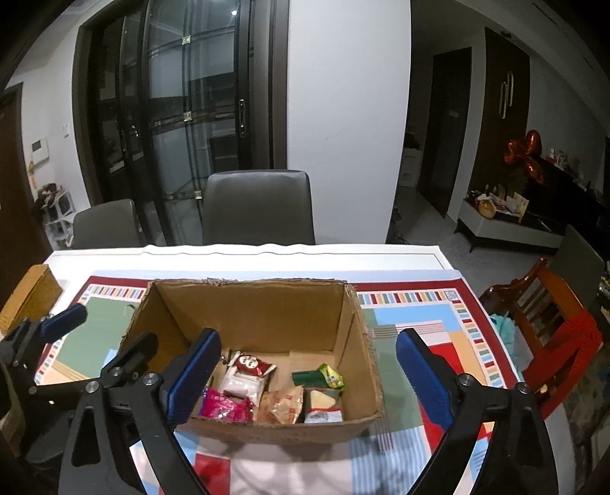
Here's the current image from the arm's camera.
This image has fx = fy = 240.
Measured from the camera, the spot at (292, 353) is 316 millimeters away.
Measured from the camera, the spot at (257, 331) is 287 millimeters away.
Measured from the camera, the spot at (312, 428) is 132 millimeters away.
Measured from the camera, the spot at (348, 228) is 1332 millimeters away.
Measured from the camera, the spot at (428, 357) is 88 millimeters away.
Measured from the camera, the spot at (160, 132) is 1049 millimeters away.
